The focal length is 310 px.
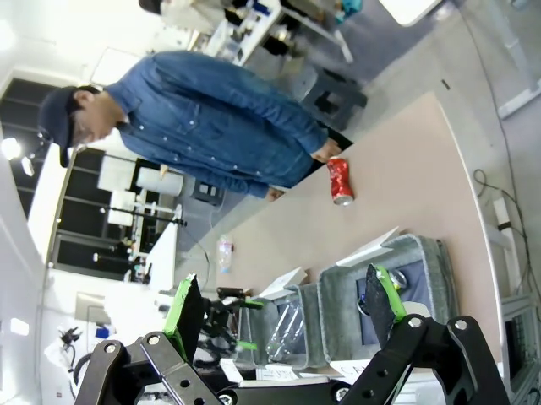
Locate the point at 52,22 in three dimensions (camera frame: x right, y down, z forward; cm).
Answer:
(-337.5, -288.1, 325.2)

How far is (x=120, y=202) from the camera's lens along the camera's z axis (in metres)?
4.86

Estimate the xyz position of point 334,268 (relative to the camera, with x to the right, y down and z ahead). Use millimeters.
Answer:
(143, 137, 681)

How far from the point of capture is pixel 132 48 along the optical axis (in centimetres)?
402.2

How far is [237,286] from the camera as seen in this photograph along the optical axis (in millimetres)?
1237

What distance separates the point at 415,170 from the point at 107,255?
21.085 ft

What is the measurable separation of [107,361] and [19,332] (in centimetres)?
476.5

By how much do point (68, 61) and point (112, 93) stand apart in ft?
16.12

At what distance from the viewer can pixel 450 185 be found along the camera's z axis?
1.794 ft

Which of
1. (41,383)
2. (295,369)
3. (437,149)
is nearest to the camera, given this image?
(437,149)

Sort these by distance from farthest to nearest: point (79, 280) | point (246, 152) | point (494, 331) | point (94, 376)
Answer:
1. point (79, 280)
2. point (246, 152)
3. point (494, 331)
4. point (94, 376)

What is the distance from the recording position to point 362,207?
75.2 centimetres

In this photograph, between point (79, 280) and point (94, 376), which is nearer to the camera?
point (94, 376)

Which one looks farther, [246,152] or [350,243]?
[246,152]

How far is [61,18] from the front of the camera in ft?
10.67

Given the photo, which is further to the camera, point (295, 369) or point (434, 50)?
point (434, 50)

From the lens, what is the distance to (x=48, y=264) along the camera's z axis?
4.77m

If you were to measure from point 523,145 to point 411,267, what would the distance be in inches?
39.63

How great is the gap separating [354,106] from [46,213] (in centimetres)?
587.4

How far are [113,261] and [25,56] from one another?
4.45 metres

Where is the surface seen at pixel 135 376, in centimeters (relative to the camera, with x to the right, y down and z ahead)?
(-4.9, 6.1, 9.2)

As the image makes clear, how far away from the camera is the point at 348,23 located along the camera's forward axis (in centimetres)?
226.8

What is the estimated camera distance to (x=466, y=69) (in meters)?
1.31
